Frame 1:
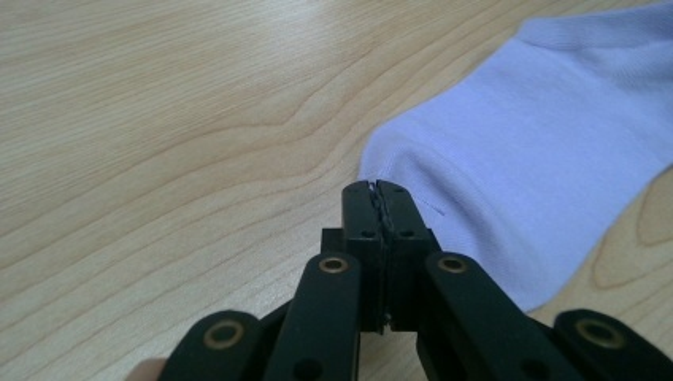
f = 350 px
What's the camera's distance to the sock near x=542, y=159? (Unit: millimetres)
125
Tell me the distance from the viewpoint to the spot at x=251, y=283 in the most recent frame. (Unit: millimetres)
109
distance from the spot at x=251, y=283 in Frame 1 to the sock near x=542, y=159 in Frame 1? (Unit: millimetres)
111
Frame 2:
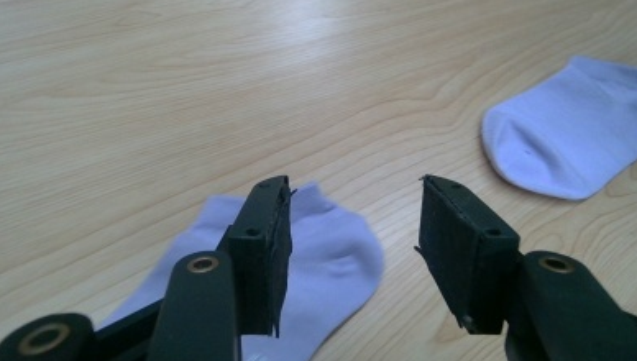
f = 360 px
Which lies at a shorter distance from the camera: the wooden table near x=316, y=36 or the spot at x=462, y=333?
spot at x=462, y=333
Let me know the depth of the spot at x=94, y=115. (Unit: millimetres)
211
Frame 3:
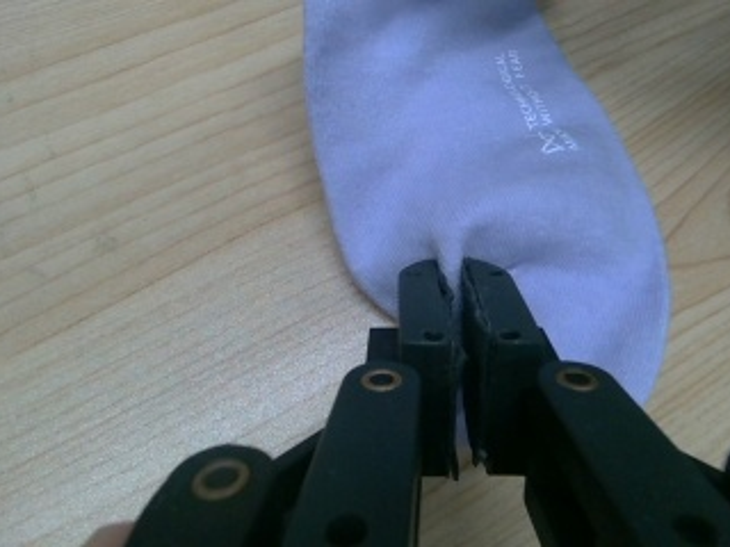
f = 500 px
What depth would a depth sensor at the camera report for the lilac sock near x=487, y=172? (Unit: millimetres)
103
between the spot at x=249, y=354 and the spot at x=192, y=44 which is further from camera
spot at x=192, y=44
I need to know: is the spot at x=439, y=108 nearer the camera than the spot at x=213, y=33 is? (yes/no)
yes
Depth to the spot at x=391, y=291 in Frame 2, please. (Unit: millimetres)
177
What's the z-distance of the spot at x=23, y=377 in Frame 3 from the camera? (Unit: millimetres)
111
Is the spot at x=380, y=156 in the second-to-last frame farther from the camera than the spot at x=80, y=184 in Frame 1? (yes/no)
yes
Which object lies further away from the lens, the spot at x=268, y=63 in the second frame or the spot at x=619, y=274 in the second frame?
spot at x=268, y=63 in the second frame
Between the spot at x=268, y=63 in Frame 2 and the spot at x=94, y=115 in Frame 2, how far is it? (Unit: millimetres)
115
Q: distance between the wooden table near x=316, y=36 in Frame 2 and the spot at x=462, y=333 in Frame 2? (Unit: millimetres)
221
